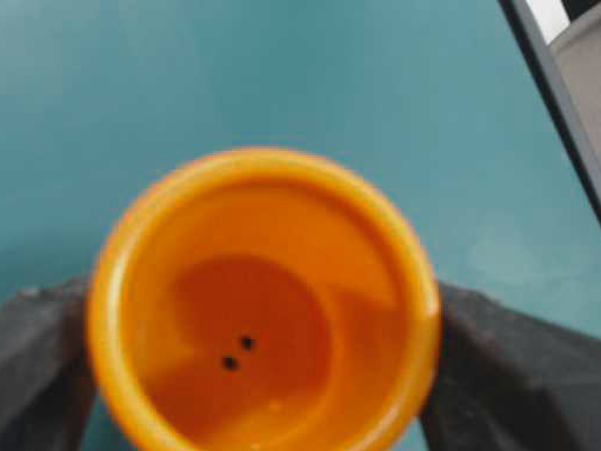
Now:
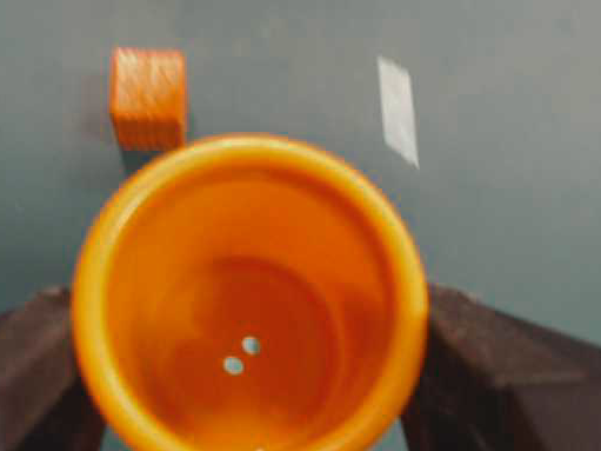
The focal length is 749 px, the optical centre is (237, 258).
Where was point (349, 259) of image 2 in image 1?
moved
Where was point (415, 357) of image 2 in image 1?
moved
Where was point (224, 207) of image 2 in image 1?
moved
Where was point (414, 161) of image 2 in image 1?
out of view
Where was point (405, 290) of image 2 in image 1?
moved
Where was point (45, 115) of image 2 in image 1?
out of view
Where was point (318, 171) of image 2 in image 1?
moved
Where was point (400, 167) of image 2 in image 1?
out of view
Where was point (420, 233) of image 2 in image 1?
out of view
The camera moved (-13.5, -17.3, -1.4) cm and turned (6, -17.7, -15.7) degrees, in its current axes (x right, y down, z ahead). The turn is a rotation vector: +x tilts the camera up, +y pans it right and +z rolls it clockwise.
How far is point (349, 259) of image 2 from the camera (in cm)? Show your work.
Match in image 1: it moved, so can't triangulate
Estimated depth ~ 13.5 cm
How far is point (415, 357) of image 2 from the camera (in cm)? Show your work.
Match in image 1: it moved, so can't triangulate
Estimated depth ~ 11.5 cm
